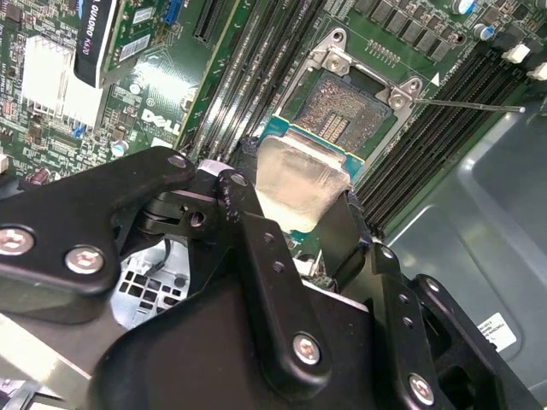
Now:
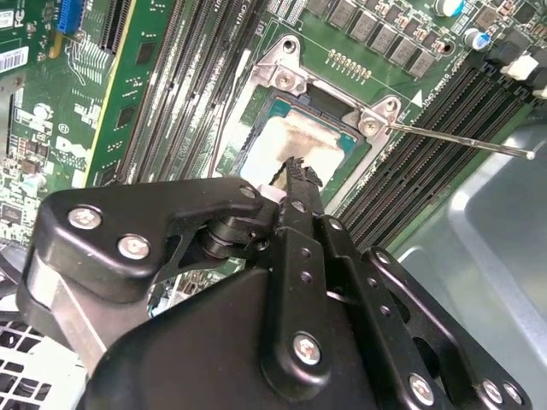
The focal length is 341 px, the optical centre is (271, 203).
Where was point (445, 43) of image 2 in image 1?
[459, 35]
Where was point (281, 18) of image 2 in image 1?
[333, 15]
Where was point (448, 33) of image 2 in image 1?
[461, 27]
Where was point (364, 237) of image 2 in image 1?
[388, 196]
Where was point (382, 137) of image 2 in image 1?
[406, 111]
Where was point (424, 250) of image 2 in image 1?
[439, 207]
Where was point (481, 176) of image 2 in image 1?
[486, 143]
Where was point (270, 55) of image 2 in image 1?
[323, 43]
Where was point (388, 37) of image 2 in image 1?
[415, 30]
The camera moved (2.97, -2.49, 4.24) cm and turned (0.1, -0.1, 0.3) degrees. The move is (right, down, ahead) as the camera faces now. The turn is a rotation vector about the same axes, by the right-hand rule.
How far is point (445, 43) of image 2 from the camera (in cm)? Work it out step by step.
In image 1: (459, 35)
Lens distortion: small
Corrected for the turn = (459, 35) rotated by (-0.1, 0.1, -0.3) degrees = (459, 35)
Parallax in x = 459 - 445 = 14 px
Pixels from centre = 459 - 271 = 188 px
Depth = (focal length * move right - pixels from centre * move ahead) / parallax = (341 * 2.97 - 188 * 4.24) / 14 = (1012.77 - 797.12) / 14 = 215.65 / 14 = 15.4 cm
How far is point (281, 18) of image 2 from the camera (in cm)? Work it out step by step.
In image 1: (333, 15)
Lens distortion: small
Corrected for the turn = (333, 15) rotated by (-0.1, 0.1, -0.3) degrees = (333, 15)
Parallax in x = 333 - 281 = 52 px
Pixels from centre = 333 - 271 = 62 px
Depth = (focal length * move right - pixels from centre * move ahead) / parallax = (341 * 2.97 - 62 * 4.24) / 52 = (1012.77 - 262.88) / 52 = 749.89 / 52 = 14.4 cm
